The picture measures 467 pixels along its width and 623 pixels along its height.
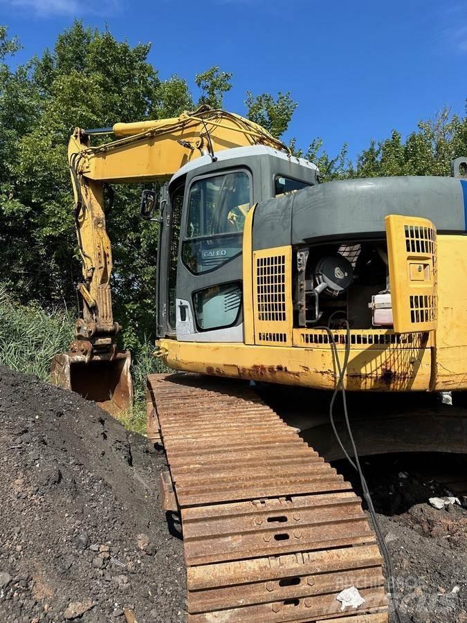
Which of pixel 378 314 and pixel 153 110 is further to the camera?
pixel 153 110

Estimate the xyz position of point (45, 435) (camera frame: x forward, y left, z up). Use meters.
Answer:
(4.28, 1.66, -1.09)

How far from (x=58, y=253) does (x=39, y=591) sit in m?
10.2

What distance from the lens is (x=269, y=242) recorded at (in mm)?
3371

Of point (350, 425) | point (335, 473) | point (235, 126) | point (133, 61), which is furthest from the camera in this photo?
point (133, 61)

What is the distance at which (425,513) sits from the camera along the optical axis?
13.8 ft

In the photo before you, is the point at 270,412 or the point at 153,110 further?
the point at 153,110

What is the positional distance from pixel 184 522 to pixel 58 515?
152 centimetres

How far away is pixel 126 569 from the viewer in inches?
118

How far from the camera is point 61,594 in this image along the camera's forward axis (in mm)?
2625

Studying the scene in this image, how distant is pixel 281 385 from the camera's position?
14.1ft

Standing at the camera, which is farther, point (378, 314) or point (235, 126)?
point (235, 126)

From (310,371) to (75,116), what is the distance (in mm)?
8805

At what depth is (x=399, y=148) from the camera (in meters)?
14.9

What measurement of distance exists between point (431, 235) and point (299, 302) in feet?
3.05

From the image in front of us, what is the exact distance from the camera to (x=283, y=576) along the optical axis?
2.07 meters

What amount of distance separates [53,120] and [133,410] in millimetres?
6783

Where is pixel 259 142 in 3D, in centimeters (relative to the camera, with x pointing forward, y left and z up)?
(495, -27, 171)

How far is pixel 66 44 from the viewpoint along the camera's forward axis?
1781 centimetres

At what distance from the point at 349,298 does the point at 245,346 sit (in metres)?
0.83

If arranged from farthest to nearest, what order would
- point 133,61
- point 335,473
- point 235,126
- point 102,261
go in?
point 133,61 > point 102,261 > point 235,126 > point 335,473

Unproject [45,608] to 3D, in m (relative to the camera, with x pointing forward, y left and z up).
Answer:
(2.52, 0.98, -1.54)

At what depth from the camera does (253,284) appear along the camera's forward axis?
3531 mm
